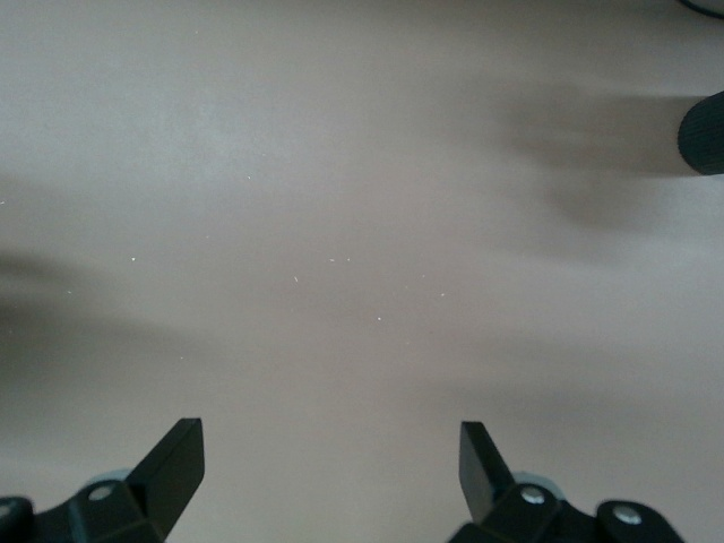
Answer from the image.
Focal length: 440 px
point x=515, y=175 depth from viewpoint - 0.55 m
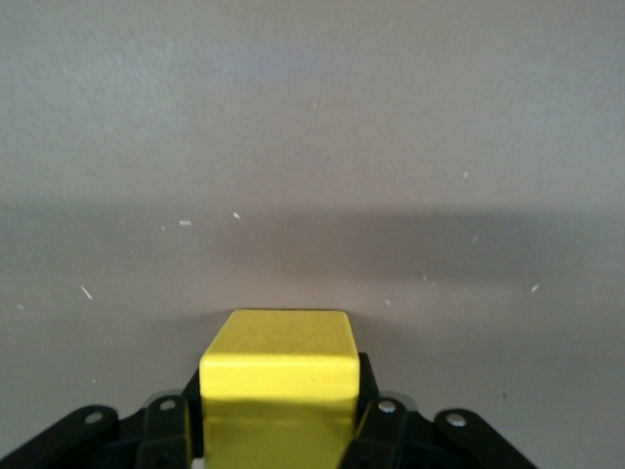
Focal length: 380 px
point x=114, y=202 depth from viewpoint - 0.15 m
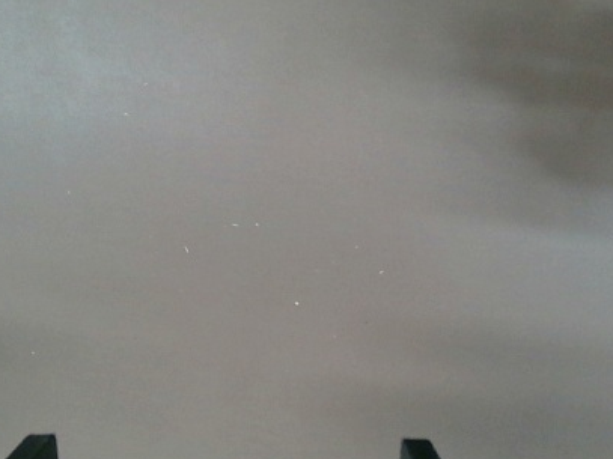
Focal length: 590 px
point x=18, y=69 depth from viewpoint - 0.55 m
